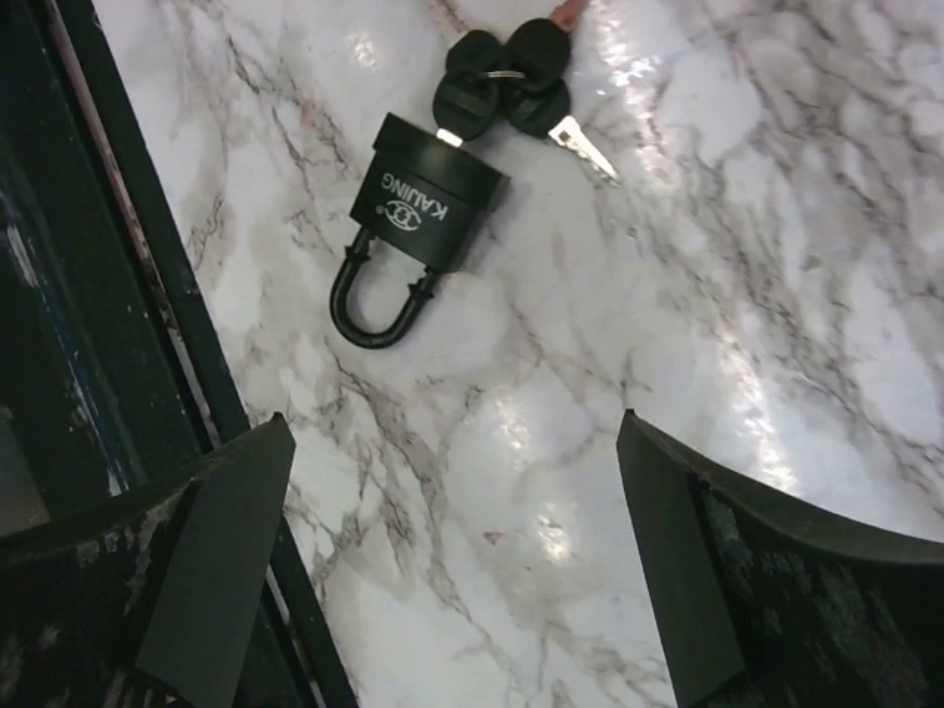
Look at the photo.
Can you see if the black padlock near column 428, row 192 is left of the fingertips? Yep
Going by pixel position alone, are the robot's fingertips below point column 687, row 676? Nope.
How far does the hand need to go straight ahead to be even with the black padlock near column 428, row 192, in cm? Along the tool axis, the black padlock near column 428, row 192 sits beyond the tool tip by 12.1 cm.
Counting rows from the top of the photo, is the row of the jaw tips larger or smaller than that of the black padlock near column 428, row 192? The row number is larger for the jaw tips.
